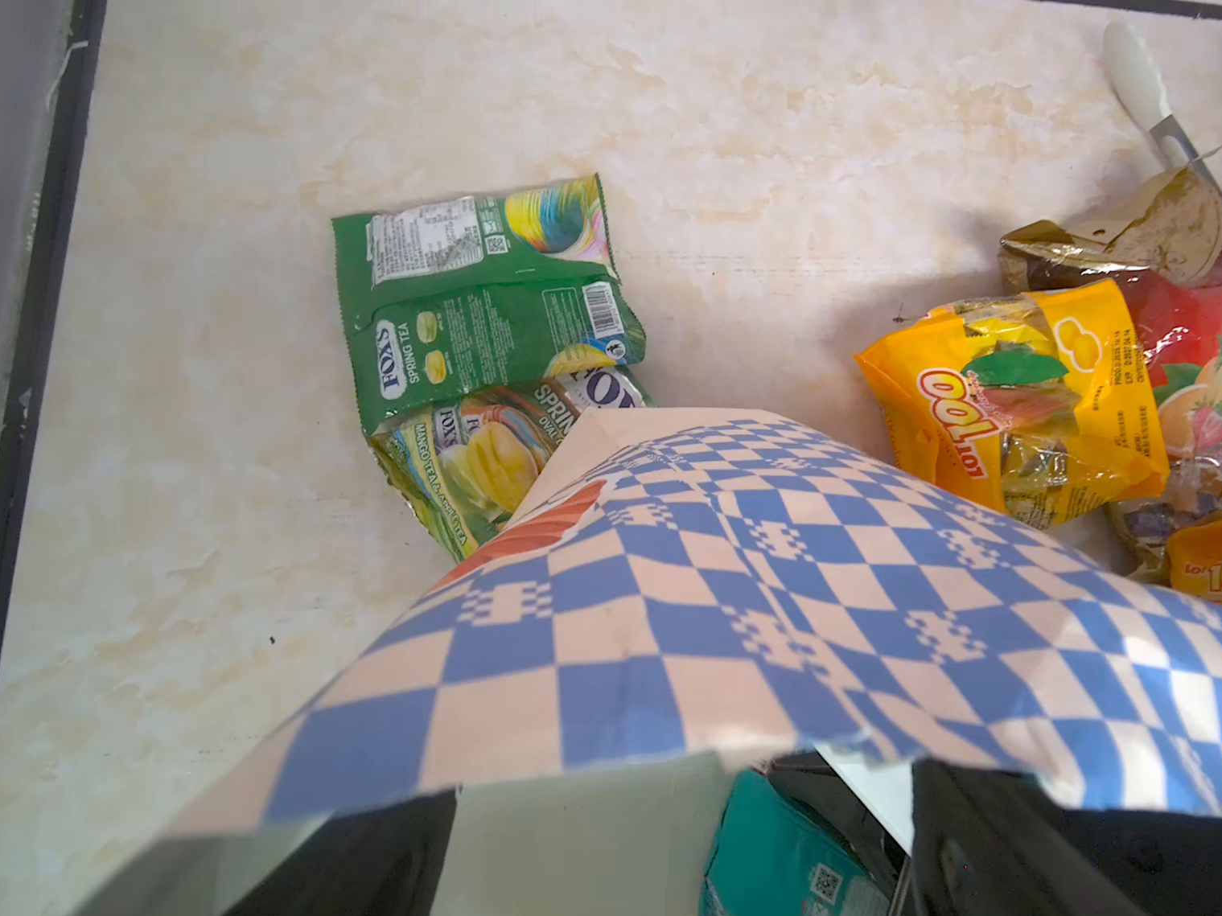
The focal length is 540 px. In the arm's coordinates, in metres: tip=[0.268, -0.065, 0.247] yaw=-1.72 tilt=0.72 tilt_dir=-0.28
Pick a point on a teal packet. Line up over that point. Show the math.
Teal packet: at (787, 882)
Spot straight below the gripper: (624, 656)
Error right in the picture: about 0.082 m
Error up in the picture: about -0.099 m
Picture right, in the arm's axes = (cos(yaw), sin(yaw)) = (cos(-1.72), sin(-1.72)) = (-0.149, -0.989)
Picture up, in the arm's axes = (-sin(yaw), cos(yaw)) = (0.989, -0.149)
Move = error right * picture right + error up * picture up = 0.082 * (-0.149, -0.989) + (-0.099) * (0.989, -0.149) = (-0.110, -0.066) m
New position = tip + move = (0.268, -0.065) + (-0.110, -0.066) = (0.158, -0.131) m
Distance to move = sqrt((-0.110)^2 + (-0.066)^2) = 0.128 m
Lined up before moving (within 0.02 m)? 0.128 >= 0.02, so no
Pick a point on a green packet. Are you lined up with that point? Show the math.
Green packet: at (482, 299)
Spot straight below the gripper: (624, 656)
Error right in the picture: about -0.087 m
Error up in the picture: about 0.191 m
Picture right, in the arm's axes = (cos(yaw), sin(yaw)) = (cos(-1.72), sin(-1.72)) = (-0.149, -0.989)
Picture up, in the arm's axes = (-sin(yaw), cos(yaw)) = (0.989, -0.149)
Move = error right * picture right + error up * picture up = -0.087 * (-0.149, -0.989) + 0.191 * (0.989, -0.149) = (0.202, 0.058) m
New position = tip + move = (0.268, -0.065) + (0.202, 0.058) = (0.470, -0.007) m
Distance to move = sqrt(0.202^2 + 0.058^2) = 0.210 m
Lined up (within 0.02 m)? 0.210 >= 0.02, so no
